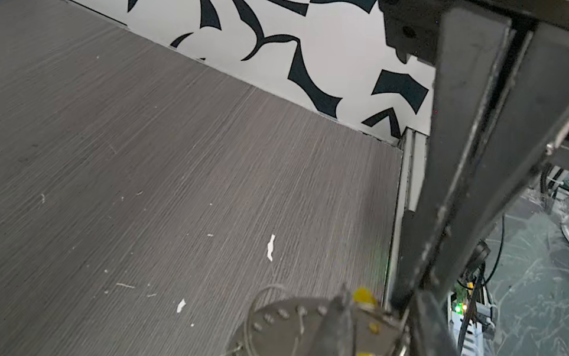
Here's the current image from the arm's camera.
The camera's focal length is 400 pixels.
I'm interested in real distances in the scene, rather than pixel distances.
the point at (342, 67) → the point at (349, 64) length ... 0.014 metres
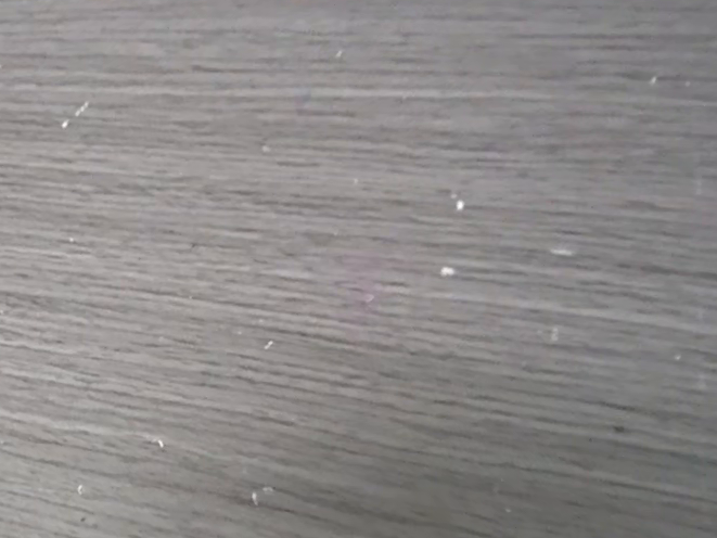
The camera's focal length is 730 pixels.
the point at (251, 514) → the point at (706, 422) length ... 0.086 metres
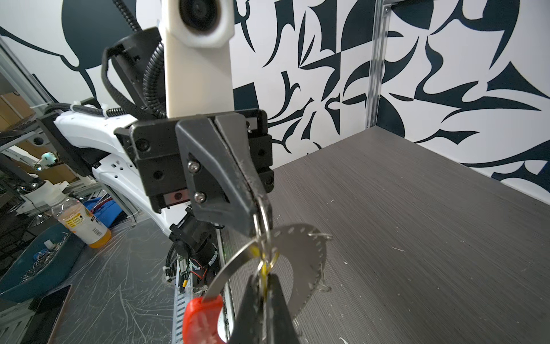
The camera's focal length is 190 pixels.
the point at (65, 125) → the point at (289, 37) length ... 0.598 metres
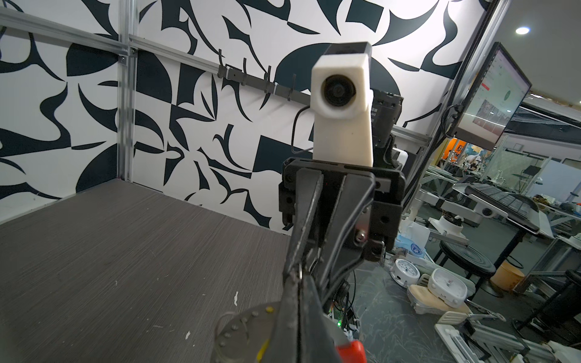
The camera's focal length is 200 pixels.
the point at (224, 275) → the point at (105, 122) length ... 0.622 metres
